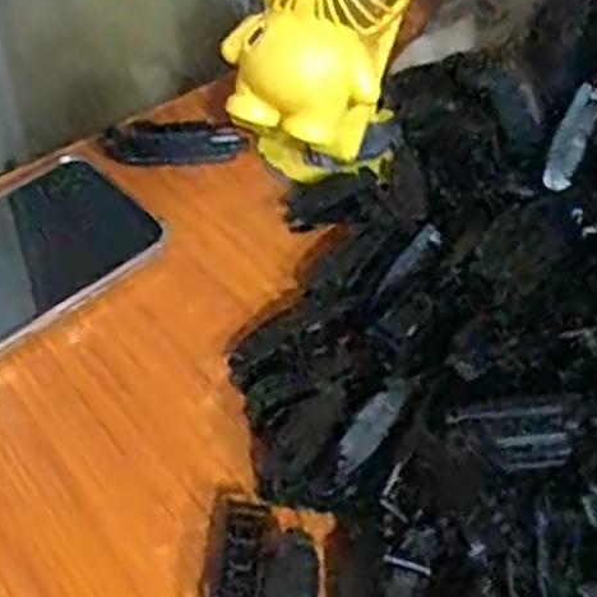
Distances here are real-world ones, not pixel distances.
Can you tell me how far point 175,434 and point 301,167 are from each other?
0.548 ft

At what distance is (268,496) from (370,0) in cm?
20.6

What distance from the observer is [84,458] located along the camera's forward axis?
0.37 meters

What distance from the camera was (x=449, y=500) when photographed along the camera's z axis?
326 millimetres

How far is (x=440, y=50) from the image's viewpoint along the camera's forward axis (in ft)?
1.70

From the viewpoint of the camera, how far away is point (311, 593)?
1.086 ft

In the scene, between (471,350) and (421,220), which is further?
(421,220)

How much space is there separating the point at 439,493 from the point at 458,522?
1.1 centimetres

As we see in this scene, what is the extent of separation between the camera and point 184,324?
0.42 m

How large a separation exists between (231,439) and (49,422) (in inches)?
2.96

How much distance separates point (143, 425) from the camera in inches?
15.04

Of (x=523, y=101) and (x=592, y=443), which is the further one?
(x=523, y=101)

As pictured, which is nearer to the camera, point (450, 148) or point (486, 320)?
point (486, 320)

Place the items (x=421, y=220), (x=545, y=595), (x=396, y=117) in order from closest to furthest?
1. (x=545, y=595)
2. (x=421, y=220)
3. (x=396, y=117)

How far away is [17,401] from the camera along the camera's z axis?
38.4 cm

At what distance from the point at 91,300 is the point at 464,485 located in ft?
0.60

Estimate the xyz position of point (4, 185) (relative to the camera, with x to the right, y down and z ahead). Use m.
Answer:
(-0.146, -0.056, 0.456)

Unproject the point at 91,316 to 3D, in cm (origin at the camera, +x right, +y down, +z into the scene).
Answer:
(-9.2, 0.8, 41.3)

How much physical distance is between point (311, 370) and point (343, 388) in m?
0.02

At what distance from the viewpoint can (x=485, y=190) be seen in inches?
16.31

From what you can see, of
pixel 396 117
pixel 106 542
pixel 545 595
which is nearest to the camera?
pixel 545 595

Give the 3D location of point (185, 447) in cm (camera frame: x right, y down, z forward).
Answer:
(-4.5, 5.9, 37.7)

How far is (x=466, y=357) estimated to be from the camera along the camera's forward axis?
1.164 ft
